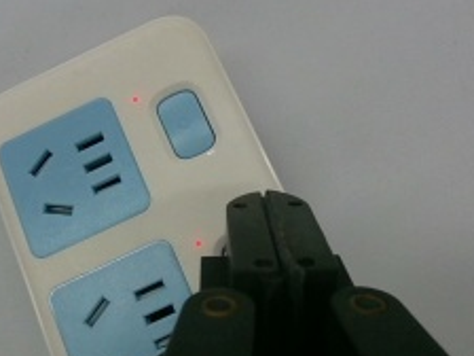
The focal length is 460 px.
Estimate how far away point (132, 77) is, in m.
0.125
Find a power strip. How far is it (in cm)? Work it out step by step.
Location: (121, 151)
Edges: (17, 256), (256, 141)
Size in pixels = sqrt((256 - 17)**2 + (256 - 141)**2) = 265 px
True size ~ 6.9 cm
Depth = focal length * true size / size in pixels = 460 * 6.9 / 265 = 12.0 cm
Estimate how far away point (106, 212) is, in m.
0.118
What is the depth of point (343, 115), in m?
0.149
